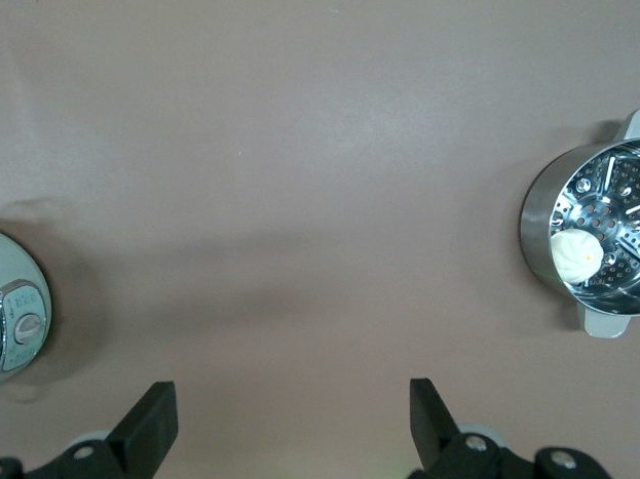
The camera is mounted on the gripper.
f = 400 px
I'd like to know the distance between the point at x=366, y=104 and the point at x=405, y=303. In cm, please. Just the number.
30.2
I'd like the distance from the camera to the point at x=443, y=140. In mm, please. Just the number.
571
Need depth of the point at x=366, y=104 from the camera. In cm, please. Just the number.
56.3
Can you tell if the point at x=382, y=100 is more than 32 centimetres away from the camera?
Yes.
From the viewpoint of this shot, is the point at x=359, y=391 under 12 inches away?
No.
